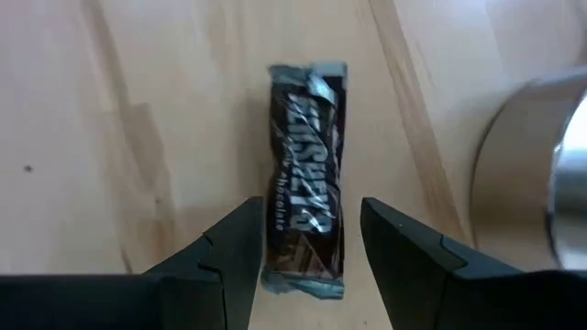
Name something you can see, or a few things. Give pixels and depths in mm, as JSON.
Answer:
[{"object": "dark brown candy bar", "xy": [307, 137], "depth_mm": 104}]

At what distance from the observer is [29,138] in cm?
10.6

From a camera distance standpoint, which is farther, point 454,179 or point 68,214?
point 454,179

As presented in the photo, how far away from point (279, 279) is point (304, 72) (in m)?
0.072

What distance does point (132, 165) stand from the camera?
0.110m

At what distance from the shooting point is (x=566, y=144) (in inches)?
3.98

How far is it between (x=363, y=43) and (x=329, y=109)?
43mm

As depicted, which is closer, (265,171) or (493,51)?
(265,171)

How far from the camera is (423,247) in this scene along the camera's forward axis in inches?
2.69

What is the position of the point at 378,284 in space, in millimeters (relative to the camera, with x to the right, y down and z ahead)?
(27, 37, 92)

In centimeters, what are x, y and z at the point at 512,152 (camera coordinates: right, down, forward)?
(8.5, -0.4, 11.4)

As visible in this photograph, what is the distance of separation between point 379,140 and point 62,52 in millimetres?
126

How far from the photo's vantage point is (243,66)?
11.9 cm

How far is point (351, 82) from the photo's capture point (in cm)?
12.5

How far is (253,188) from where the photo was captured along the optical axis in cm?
11.6

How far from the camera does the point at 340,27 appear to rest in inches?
4.98

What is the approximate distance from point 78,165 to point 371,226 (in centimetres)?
10.5
